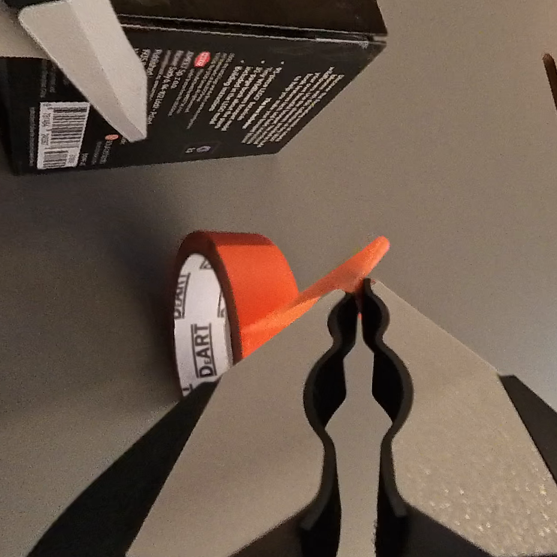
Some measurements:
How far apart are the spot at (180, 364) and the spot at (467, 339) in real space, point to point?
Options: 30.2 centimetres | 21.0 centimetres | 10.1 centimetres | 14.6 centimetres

21.0 centimetres

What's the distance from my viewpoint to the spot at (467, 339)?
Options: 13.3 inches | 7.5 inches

13.3 inches

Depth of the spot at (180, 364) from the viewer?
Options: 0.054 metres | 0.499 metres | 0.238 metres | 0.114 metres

0.238 metres

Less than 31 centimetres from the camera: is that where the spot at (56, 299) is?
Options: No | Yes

Yes

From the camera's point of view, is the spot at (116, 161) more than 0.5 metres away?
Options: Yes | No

No

